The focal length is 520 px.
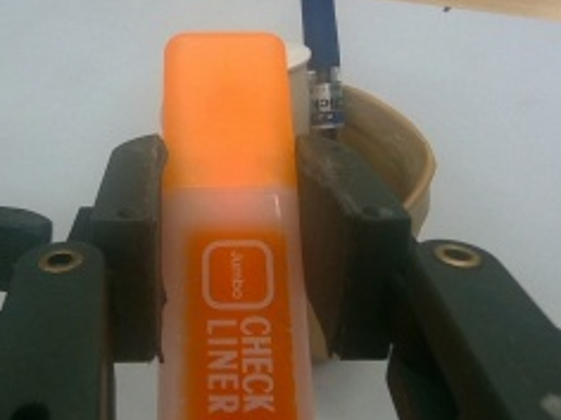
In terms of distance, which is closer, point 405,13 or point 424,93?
point 424,93

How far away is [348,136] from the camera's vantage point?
197 mm

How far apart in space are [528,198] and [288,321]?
20.1 centimetres

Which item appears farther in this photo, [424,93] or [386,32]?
[386,32]

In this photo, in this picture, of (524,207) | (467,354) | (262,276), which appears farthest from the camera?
(524,207)

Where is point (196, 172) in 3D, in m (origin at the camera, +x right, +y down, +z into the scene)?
(-0.014, -0.006, 0.084)

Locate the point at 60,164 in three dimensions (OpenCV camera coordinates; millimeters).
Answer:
(-127, -26, 282)

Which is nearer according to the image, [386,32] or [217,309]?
[217,309]

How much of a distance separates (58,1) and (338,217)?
43.1 cm

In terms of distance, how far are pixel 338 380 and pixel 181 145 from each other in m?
0.141

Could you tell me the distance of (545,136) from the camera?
0.273 m

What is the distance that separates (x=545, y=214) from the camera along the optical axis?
244 millimetres

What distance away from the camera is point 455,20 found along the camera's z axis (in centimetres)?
34.2

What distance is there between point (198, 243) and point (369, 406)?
0.448ft

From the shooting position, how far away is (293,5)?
14.59 inches

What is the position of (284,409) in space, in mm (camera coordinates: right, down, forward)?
(0, 29, 78)

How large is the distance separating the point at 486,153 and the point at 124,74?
0.222 m

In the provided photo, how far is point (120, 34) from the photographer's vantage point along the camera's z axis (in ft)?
1.206

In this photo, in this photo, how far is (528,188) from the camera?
25.4 cm

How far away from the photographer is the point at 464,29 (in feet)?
1.099

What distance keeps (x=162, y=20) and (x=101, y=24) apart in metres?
0.051

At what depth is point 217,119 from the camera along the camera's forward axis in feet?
0.287

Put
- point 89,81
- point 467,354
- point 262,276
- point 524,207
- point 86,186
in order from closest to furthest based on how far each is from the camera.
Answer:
point 467,354 → point 262,276 → point 524,207 → point 86,186 → point 89,81
